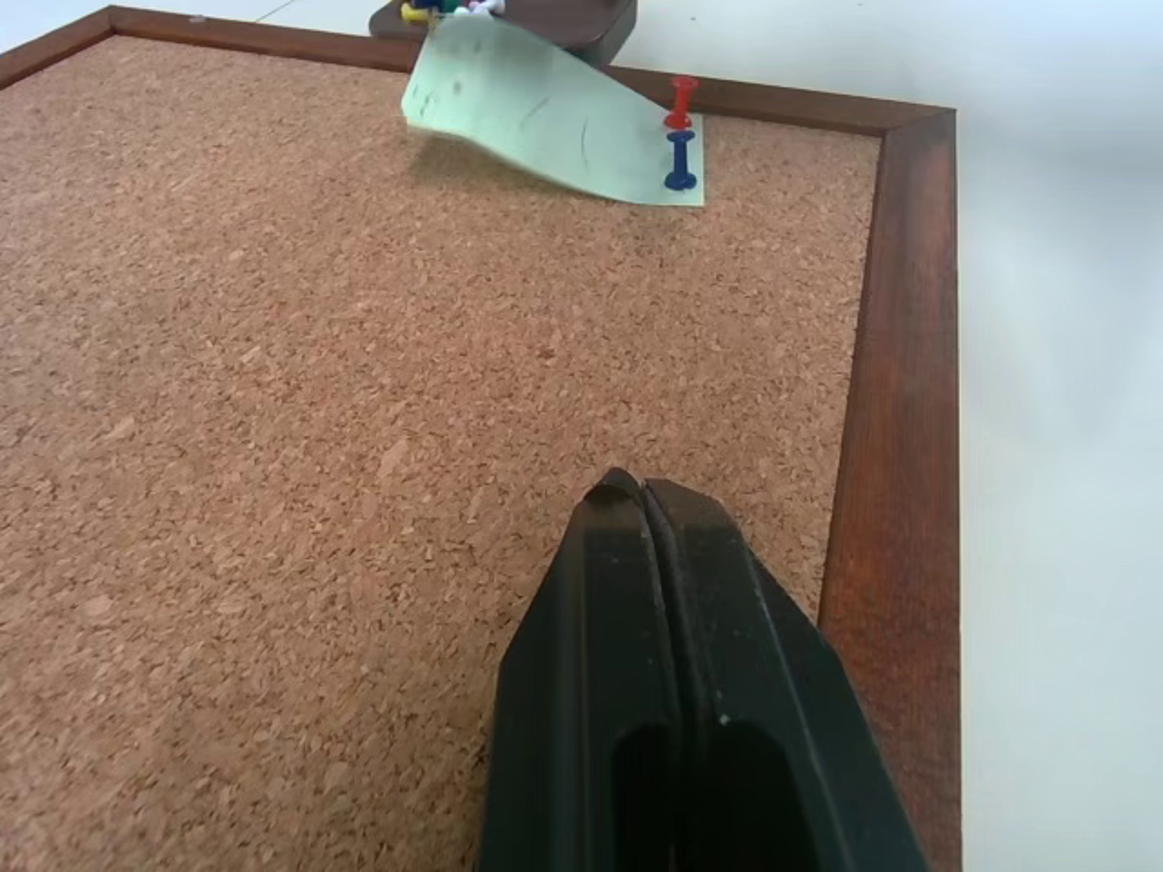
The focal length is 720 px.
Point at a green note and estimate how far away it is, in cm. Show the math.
Position in the image: (547, 109)
Edges: (419, 57), (704, 170)
Apparent size = √((704 - 419)² + (170 - 57)²) = 307 px
True size ≈ 8.2 cm
Depth = focal length × true size / apparent size = 720 × 8.2 / 307 = 19.2 cm
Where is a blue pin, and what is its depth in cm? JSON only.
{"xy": [682, 173], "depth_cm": 17.4}
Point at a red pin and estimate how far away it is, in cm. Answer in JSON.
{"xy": [682, 100], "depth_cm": 19.2}
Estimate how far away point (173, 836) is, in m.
0.08
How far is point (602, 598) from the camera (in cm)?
7.0
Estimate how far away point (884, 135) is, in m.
0.19
